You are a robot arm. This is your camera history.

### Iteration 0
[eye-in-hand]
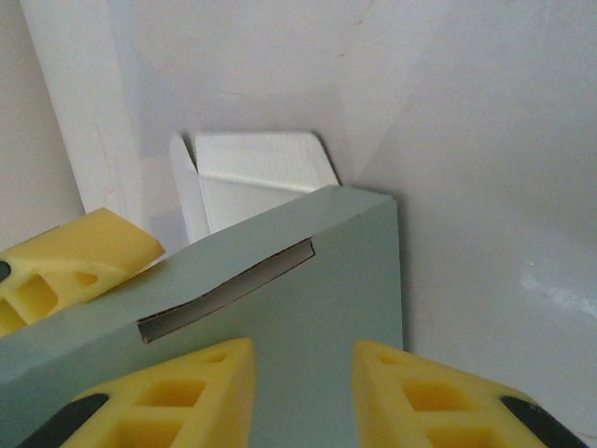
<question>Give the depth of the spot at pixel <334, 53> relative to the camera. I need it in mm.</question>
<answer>Approx. 134 millimeters</answer>
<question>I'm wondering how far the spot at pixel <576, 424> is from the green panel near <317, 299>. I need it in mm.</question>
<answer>Approx. 91 millimeters</answer>

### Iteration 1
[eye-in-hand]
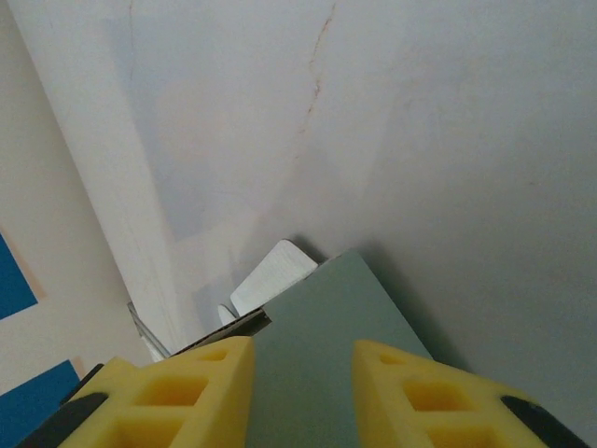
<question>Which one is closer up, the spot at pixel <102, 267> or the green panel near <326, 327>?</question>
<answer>The green panel near <326, 327></answer>
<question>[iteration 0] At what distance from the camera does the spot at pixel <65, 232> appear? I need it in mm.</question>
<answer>Approx. 104 millimeters</answer>
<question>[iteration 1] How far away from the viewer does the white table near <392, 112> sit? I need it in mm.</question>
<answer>Approx. 111 millimeters</answer>

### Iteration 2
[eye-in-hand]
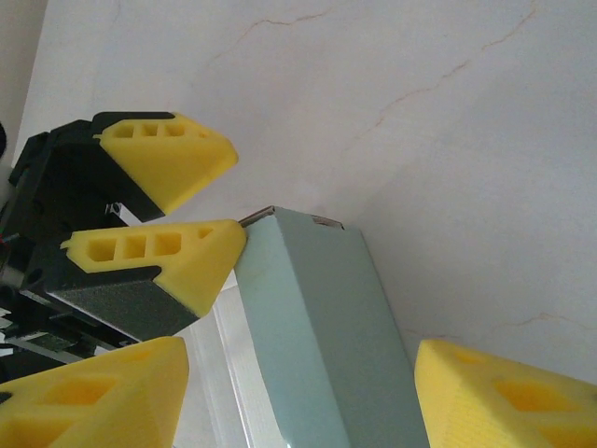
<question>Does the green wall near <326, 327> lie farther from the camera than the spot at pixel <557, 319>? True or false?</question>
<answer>False</answer>

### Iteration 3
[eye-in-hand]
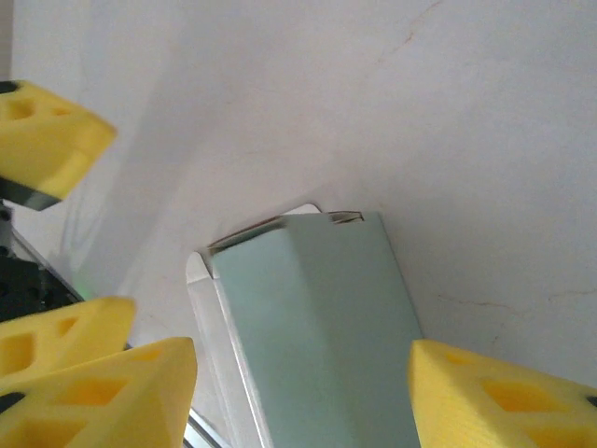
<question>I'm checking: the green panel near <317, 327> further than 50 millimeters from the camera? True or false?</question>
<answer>True</answer>
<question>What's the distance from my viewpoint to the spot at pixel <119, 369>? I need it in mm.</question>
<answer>Approx. 72 millimeters</answer>
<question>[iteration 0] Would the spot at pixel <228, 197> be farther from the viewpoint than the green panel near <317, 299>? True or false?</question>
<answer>True</answer>
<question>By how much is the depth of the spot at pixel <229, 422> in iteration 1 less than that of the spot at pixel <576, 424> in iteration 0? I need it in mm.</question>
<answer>46 millimeters</answer>
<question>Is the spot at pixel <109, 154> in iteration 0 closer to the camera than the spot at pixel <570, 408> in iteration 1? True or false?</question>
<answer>False</answer>
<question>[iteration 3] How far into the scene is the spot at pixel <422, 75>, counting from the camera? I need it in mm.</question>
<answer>Approx. 207 millimeters</answer>
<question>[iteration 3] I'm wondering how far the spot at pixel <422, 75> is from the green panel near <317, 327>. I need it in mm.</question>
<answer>Approx. 165 millimeters</answer>
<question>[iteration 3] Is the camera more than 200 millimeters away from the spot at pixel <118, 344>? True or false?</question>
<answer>False</answer>
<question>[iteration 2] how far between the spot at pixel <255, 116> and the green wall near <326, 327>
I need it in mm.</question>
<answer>Approx. 229 millimeters</answer>
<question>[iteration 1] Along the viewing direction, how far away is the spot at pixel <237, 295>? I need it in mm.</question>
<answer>Approx. 259 millimeters</answer>
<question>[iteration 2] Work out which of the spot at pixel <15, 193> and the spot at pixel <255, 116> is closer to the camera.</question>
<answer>The spot at pixel <15, 193></answer>
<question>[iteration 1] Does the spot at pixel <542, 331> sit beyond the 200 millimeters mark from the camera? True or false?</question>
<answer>False</answer>
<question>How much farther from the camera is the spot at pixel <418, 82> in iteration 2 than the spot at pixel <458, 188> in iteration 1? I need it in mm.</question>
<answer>152 millimeters</answer>
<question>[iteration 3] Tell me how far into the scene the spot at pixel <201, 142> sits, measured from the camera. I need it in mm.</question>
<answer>Approx. 311 millimeters</answer>
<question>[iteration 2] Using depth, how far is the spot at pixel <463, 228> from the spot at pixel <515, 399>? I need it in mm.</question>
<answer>Approx. 181 millimeters</answer>
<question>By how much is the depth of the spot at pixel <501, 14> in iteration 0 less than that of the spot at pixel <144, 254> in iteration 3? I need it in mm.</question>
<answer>279 millimeters</answer>
